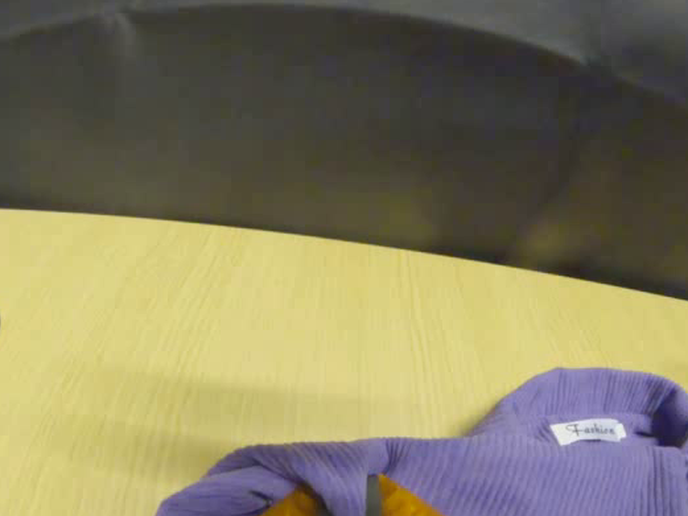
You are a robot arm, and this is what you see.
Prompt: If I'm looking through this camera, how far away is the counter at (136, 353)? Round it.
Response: 0.22 m.

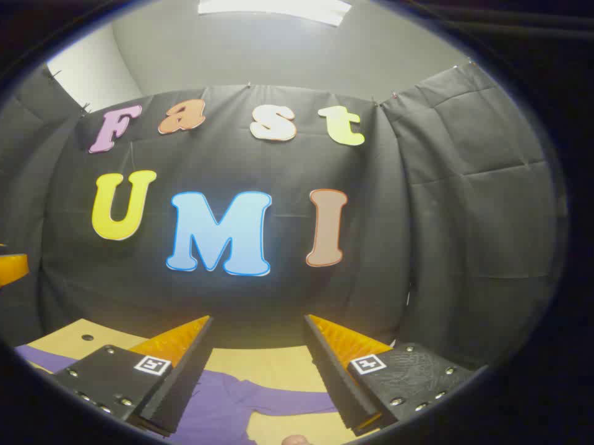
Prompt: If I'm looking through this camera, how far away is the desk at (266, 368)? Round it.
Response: 0.45 m.

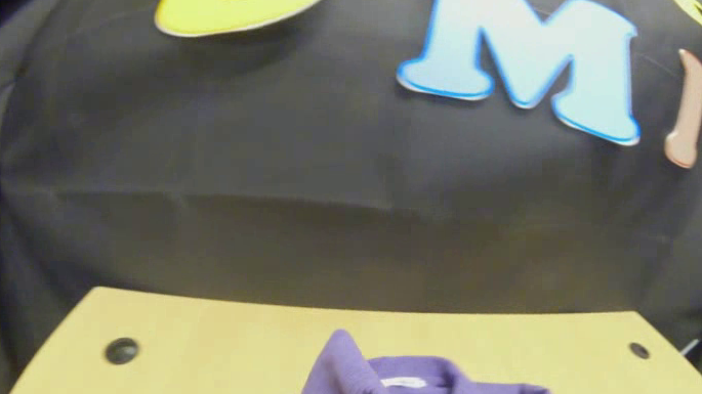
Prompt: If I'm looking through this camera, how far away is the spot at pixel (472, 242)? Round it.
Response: 0.48 m.

